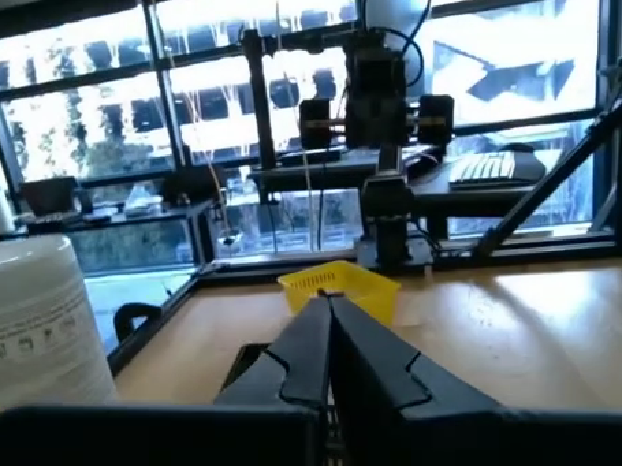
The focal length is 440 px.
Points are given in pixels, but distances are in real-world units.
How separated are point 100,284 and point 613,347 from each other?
3.74m

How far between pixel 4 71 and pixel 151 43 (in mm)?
1253

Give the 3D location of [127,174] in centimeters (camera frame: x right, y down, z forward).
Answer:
(-145.1, -46.4, 341.7)

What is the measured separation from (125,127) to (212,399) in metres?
3.30

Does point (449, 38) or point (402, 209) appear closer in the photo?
point (402, 209)

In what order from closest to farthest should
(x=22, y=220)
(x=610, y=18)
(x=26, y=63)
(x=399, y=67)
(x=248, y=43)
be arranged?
(x=399, y=67) < (x=248, y=43) < (x=22, y=220) < (x=610, y=18) < (x=26, y=63)

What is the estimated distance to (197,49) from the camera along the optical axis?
3142mm

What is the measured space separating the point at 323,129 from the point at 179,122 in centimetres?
298.1

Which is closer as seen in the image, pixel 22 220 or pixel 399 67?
pixel 399 67

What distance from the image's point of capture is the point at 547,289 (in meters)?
0.64

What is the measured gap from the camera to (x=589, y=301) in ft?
1.92

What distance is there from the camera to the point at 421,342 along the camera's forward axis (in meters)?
0.54

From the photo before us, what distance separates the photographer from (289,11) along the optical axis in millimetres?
3074

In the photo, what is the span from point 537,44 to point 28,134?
3.80 meters

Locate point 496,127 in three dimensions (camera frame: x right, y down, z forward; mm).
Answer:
(1292, -735, 3178)

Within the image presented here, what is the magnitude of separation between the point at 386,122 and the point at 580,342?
1.067 ft

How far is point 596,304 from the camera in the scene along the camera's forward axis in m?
0.58

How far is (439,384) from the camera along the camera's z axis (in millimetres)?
65

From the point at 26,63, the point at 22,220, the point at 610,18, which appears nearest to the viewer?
the point at 22,220

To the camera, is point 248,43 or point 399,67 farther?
point 248,43

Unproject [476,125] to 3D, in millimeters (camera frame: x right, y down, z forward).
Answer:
(1155, -758, 3190)

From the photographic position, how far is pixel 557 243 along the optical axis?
2.473 feet

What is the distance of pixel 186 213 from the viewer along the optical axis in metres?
2.08
